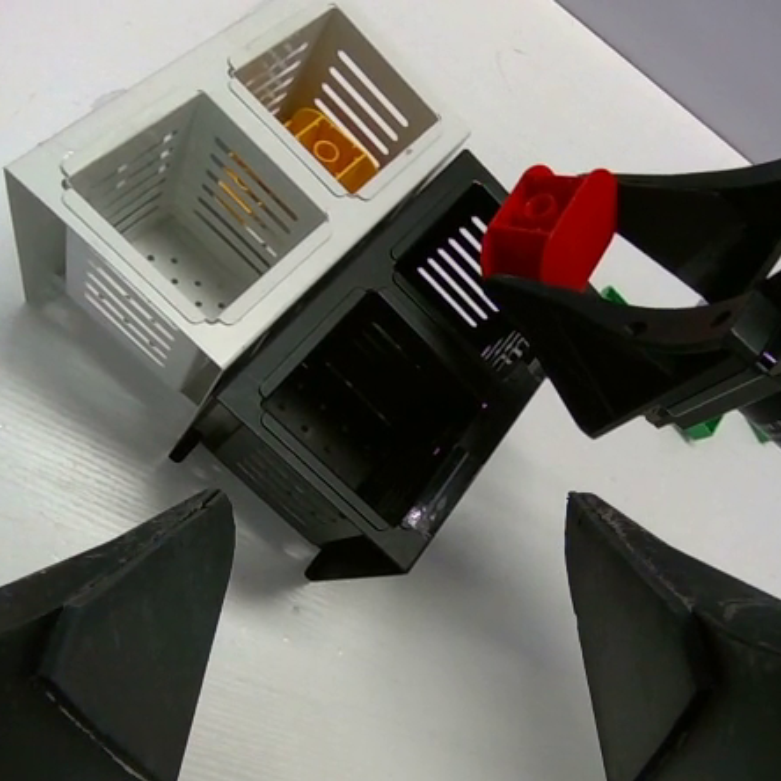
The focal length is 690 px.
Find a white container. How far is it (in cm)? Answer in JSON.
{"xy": [178, 211], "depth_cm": 37.5}
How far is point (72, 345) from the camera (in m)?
0.367
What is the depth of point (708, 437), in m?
0.573
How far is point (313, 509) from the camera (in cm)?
32.6
